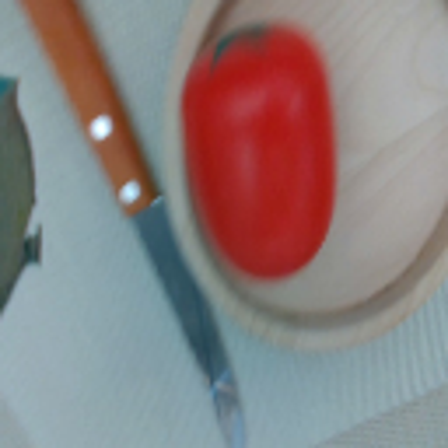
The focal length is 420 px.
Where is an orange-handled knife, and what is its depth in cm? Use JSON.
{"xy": [106, 131], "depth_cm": 17.1}
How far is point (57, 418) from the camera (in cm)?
22.4
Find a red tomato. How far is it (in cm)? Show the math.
Location: (257, 148)
Endpoints: (186, 158), (329, 148)
Apparent size = √((329 − 186)² + (158 − 148)²) = 143 px
Physical size ≈ 5.1 cm
Depth = focal length × physical size / apparent size = 420 × 5.1 / 143 = 15.0 cm
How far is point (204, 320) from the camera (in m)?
0.200
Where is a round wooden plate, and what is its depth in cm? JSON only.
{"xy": [393, 264], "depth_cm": 18.4}
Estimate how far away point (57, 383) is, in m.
0.218
